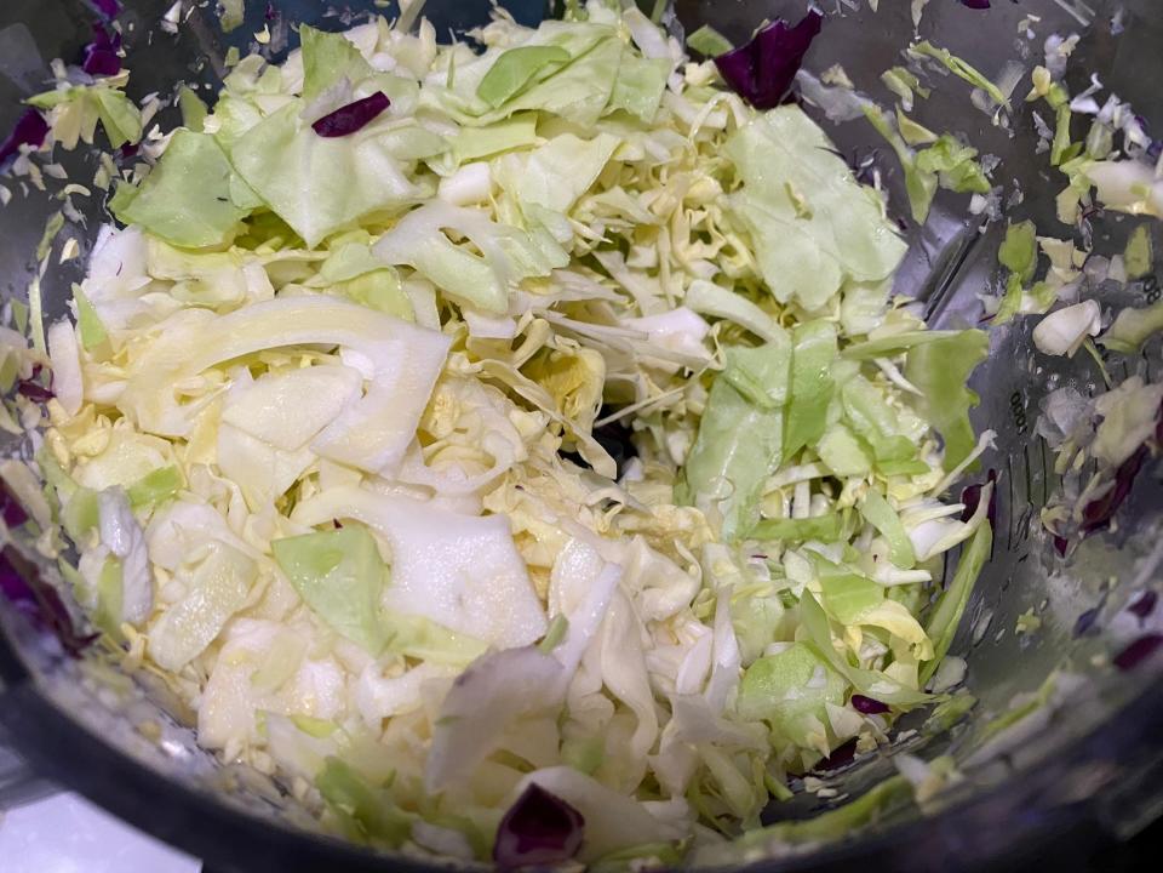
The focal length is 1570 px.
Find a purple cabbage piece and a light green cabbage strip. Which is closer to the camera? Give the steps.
Purple cabbage piece: pixel (769, 61), depth ≈ 31.0 cm
Light green cabbage strip: pixel (359, 598), depth ≈ 24.4 cm
Comparison: 24.4 < 31.0
Closer: light green cabbage strip
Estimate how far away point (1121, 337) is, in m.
0.27
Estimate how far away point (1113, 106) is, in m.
0.27
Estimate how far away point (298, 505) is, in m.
0.26
